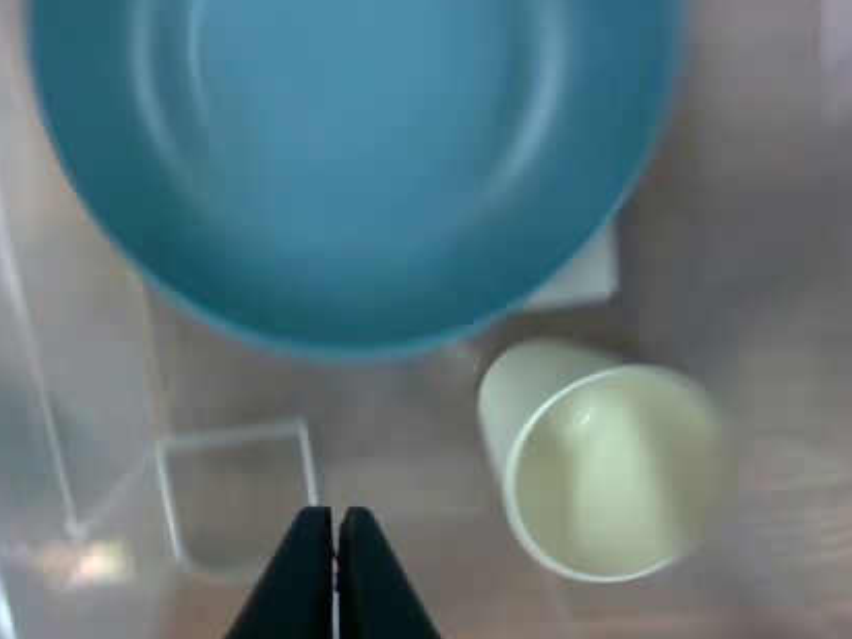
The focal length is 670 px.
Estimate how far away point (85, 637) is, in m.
0.332
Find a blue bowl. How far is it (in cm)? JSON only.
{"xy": [352, 102], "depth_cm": 27.2}
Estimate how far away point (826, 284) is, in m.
0.311
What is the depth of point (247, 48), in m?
0.265
